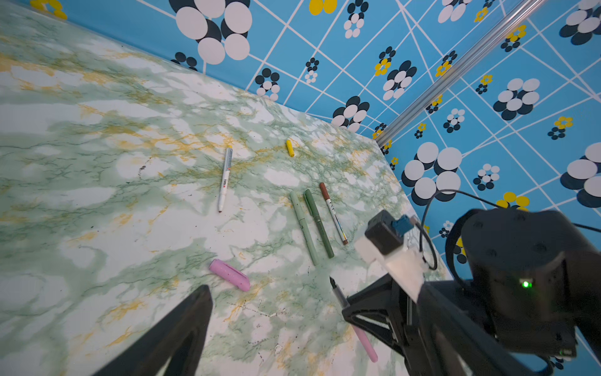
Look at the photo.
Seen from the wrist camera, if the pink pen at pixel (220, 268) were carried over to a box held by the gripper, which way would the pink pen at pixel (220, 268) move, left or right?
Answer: Right.
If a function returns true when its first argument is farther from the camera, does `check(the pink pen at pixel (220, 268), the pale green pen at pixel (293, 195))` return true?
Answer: No.
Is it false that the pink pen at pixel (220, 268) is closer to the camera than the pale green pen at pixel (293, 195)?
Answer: No.
